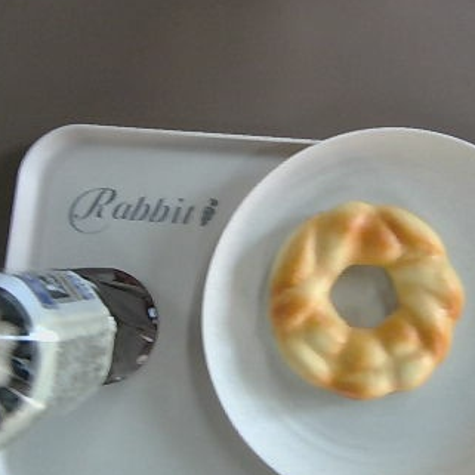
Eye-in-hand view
Question: Grasp planning: width of the braided donut?
Answer: About 98 mm.

Question: So how far away from us is the braided donut in this picture?
Answer: The camera is 352 mm from the braided donut.

Question: Straight-line distance, the white plate at (416, 450) to the braided donut at (363, 363)?
Answer: Around 63 mm.

Question: the depth at the white plate at (416, 450)?
Answer: About 369 mm.

